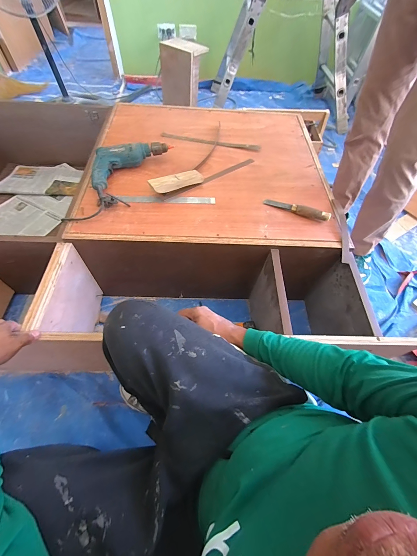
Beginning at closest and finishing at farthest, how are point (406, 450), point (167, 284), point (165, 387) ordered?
1. point (406, 450)
2. point (165, 387)
3. point (167, 284)

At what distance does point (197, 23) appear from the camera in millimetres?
1646

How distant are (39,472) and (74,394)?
1.615 ft

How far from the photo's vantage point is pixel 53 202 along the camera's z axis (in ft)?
3.835

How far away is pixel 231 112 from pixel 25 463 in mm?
1274

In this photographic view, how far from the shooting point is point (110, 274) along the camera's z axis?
0.870 m

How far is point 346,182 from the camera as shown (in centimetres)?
102.2

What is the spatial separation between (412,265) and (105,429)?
1360 mm

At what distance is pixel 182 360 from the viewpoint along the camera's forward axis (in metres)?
0.405

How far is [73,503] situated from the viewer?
33.0 cm

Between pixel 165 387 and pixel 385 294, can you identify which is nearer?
pixel 165 387

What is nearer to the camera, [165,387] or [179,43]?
[165,387]

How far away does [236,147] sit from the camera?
37.94 inches

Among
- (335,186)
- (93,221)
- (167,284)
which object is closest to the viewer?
(93,221)

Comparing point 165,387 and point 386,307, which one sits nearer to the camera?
point 165,387

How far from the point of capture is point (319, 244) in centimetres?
73.3

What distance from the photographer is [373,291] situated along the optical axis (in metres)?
1.037

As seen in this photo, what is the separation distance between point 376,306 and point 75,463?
107.8 cm

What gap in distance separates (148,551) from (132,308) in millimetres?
318

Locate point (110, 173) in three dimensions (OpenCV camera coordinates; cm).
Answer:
(-31.6, -33.6, 79.9)

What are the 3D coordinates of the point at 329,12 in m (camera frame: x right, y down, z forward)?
(0.706, -1.556, 1.453)

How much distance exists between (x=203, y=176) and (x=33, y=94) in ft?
5.498

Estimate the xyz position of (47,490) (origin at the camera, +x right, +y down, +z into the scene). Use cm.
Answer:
(-21.1, 27.9, 32.5)
